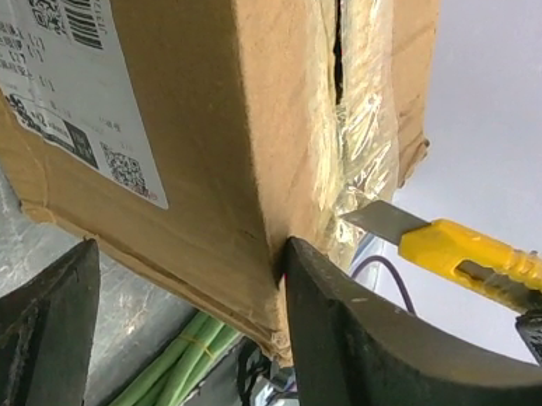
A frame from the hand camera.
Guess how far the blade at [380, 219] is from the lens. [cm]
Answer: About 18.2 centimeters.
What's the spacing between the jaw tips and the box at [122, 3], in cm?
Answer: About 6.8 centimeters.
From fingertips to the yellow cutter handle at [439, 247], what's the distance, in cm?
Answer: About 7.8 centimeters.
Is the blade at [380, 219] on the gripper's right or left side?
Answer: Right.
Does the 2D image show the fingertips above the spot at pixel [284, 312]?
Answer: Yes.
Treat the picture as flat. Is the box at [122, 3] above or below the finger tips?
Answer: Above.
